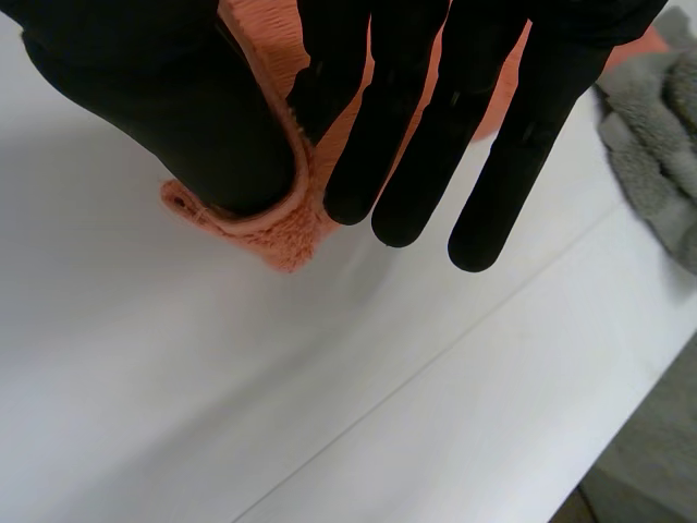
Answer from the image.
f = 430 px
Estimate how far from the lens the point at [502, 96] is. No need to be exact.
It's roughly 241 millimeters from the lens.
How far from the camera would you say the point at [433, 389] is? No need to be exact.
216 millimeters or so.
Report the depth value at the point at [335, 465]. No need to be exact.
It's 192 millimeters away.
the depth at the point at [204, 300]? No need to be exact.
The camera is 170 millimeters from the point at [204, 300].
Compute the depth of the point at [437, 315] in camera coordinates. No need to be exact.
It's roughly 219 millimeters from the lens.
